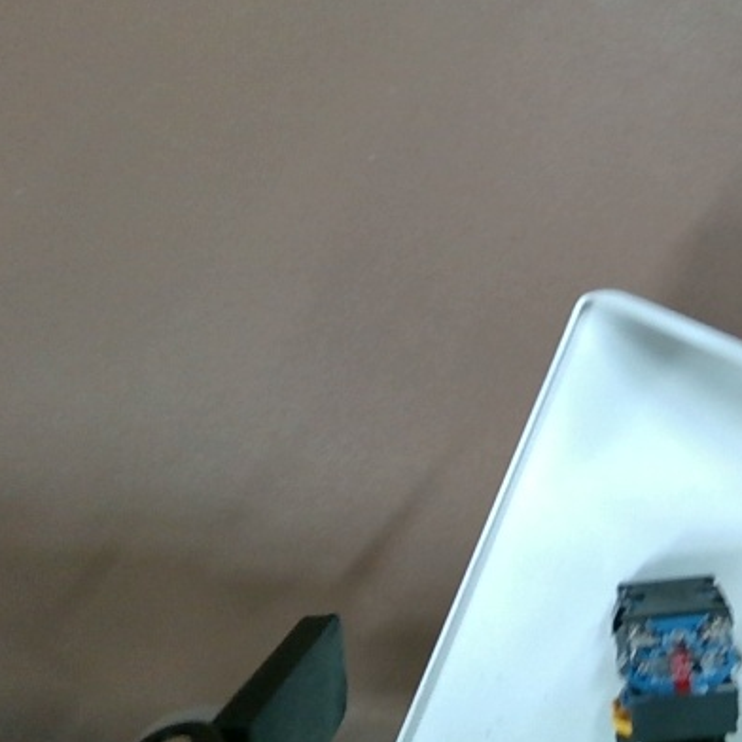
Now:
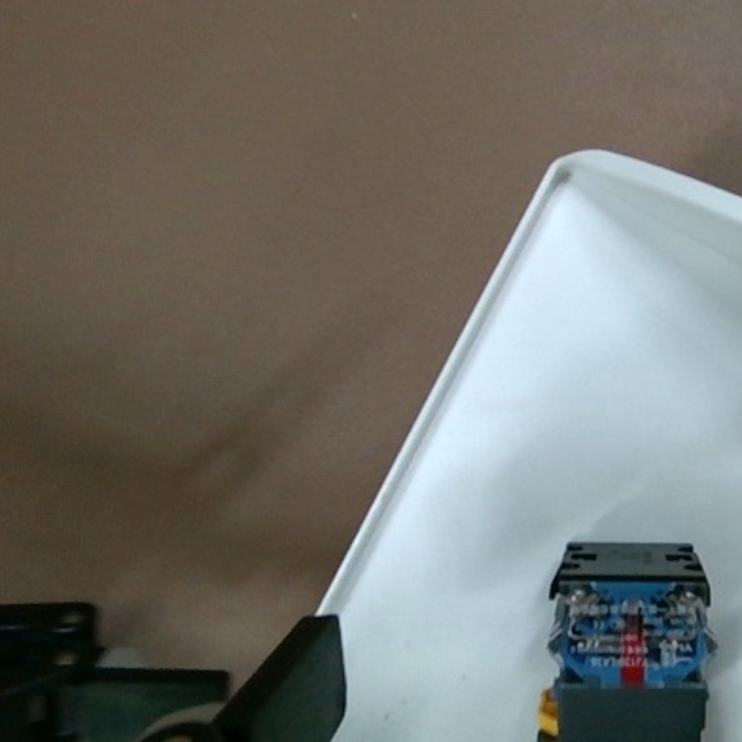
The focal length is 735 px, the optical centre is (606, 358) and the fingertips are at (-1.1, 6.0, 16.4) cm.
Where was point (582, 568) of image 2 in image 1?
[636, 610]
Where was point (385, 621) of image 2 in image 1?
[479, 662]
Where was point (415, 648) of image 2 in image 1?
[506, 681]
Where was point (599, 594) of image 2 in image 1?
[652, 629]
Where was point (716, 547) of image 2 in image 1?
[734, 578]
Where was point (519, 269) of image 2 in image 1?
[554, 384]
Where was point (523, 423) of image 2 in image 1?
[575, 495]
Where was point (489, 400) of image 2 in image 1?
[547, 480]
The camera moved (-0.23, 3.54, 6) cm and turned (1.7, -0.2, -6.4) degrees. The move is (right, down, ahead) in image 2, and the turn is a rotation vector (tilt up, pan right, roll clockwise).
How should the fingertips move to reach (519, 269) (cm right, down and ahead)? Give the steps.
In image 1: (554, 384)
Lens distortion: small
Corrected for the turn = (554, 384) rotated by (-1.7, 0.2, 6.4) degrees = (553, 400)
Parallax in y = 400 - 269 = 131 px
Pixels from centre = 400 - 358 = 42 px
Depth = (focal length * move down - pixels from centre * move ahead) / parallax = (735 * 3.54 - 42 * 6) / 131 = (2601.9 - 252) / 131 = 2349.9 / 131 = 17.9 cm
Right of the camera = (x - centre x) * depth / focal length = (519 - 606) * 17.9 / 735 = -2.1 cm
Down from the camera = (y - centre y) * depth / focal length = (269 - 358) * 17.9 / 735 = -2.2 cm
From the fingertips = (right, down, depth) - fingertips = (-2.1, -2.2, 17.9) - (-1.1, 6.0, 16.4) = (-1.0, -8.2, 1.5) cm
If I closed now, would that point be between the fingertips? no
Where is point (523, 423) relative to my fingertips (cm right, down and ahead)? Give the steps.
In image 1: (575, 495)
Lens distortion: small
Corrected for the turn = (575, 495) rotated by (-1.7, 0.2, 6.4) degrees = (561, 513)
Parallax in y = 513 - 423 = 90 px
Pixels from centre = 513 - 358 = 155 px
Depth = (focal length * move down - pixels from centre * move ahead) / parallax = (735 * 3.54 - 155 * 6) / 90 = (2601.9 - 930) / 90 = 1671.9 / 90 = 18.6 cm
Right of the camera = (x - centre x) * depth / focal length = (523 - 606) * 18.6 / 735 = -2.1 cm
Down from the camera = (y - centre y) * depth / focal length = (423 - 358) * 18.6 / 735 = 1.6 cm
From the fingertips = (right, down, depth) - fingertips = (-2.1, 1.6, 18.6) - (-1.1, 6.0, 16.4) = (-1.0, -4.4, 2.2) cm
If I closed now, would that point be between the fingertips? no
